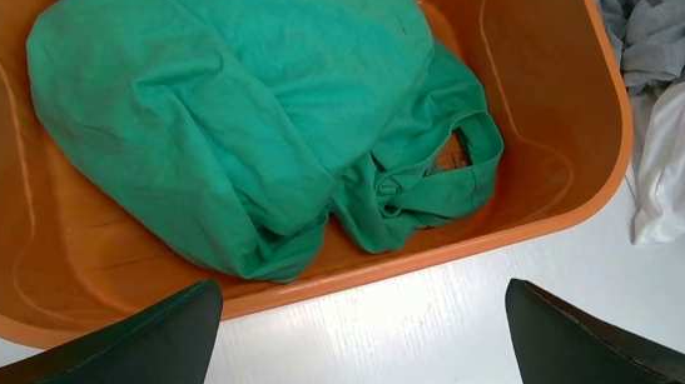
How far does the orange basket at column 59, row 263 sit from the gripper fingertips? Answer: 274 mm.
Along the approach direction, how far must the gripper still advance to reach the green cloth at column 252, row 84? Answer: 194 mm.
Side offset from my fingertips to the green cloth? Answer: Left by 73 mm.
